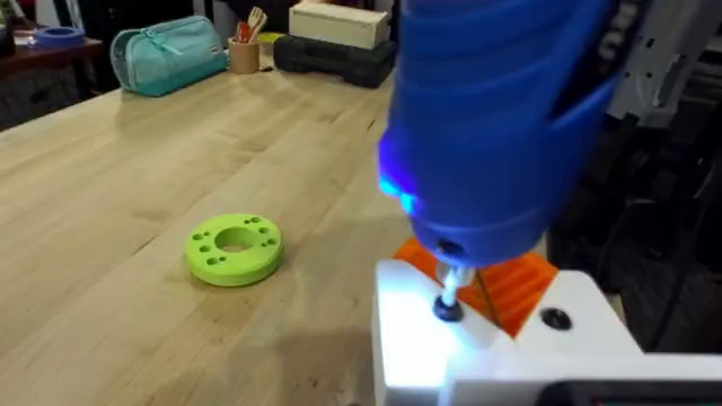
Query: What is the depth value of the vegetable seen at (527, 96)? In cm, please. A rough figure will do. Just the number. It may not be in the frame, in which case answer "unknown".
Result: unknown
